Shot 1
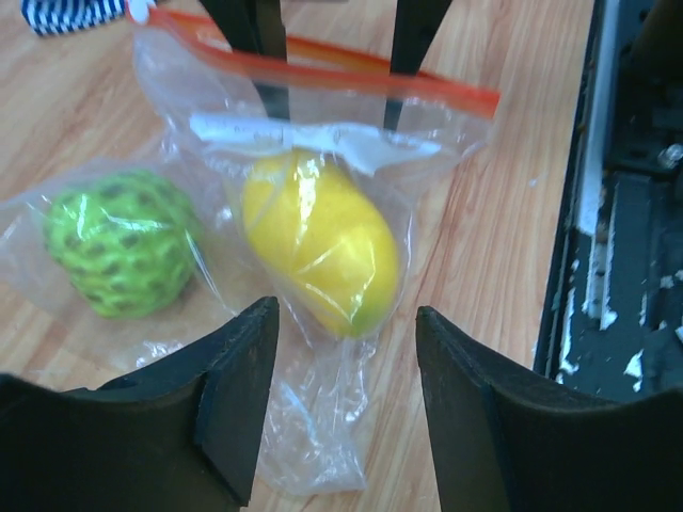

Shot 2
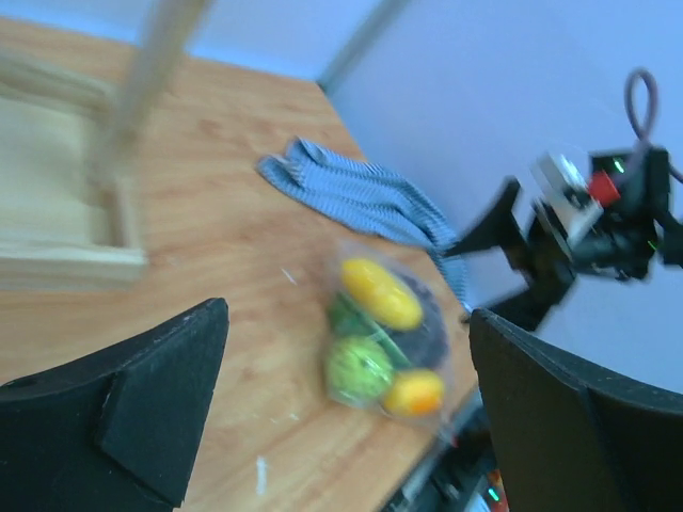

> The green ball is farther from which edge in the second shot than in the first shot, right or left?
Left.
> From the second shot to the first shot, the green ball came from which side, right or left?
Right.
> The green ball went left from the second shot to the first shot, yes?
Yes.
